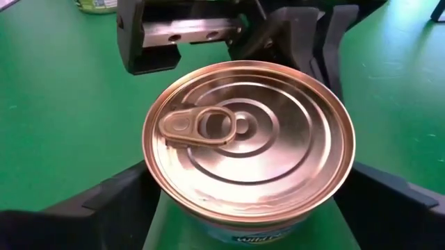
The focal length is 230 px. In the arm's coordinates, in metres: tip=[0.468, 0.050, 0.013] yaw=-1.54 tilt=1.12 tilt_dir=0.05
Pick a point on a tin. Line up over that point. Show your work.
Tin: pixel (248, 141)
Going straight down, the gripper lands at: (249, 164)
Error right in the picture ≈ -0.001 m
Error up in the picture ≈ -0.006 m (measured in the arm's xy plane; from this camera angle, the point appears above the landing spot)
Picture right, in the arm's axes = (cos(yaw), sin(yaw)) = (cos(-1.54), sin(-1.54)) = (0.031, -1.000)
Picture up, in the arm's axes = (-sin(yaw), cos(yaw)) = (1.000, 0.031)
Move = error right · picture right + error up · picture up = -0.001 · (0.031, -1.000) + (-0.006) · (1.000, 0.031) = (-0.006, 0.001) m
Target = tip + move = (0.468, 0.050) + (-0.006, 0.001) = (0.462, 0.051) m
Distance to move = √((-0.006)² + 0.001²) = 0.006 m
Lined up before the move (within 0.02 m)? 0.006 < 0.02, so yes
